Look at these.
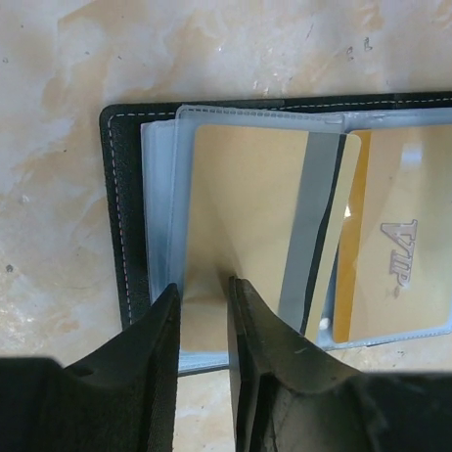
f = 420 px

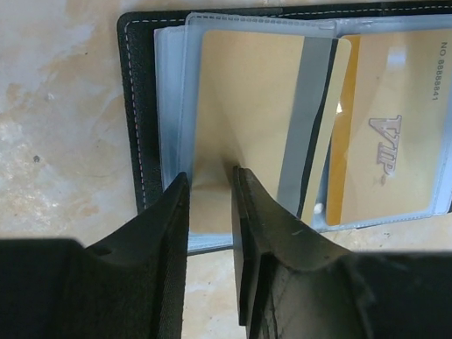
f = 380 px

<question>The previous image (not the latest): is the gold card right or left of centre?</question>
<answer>right</answer>
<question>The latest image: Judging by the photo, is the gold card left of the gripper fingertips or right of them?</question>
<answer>right</answer>
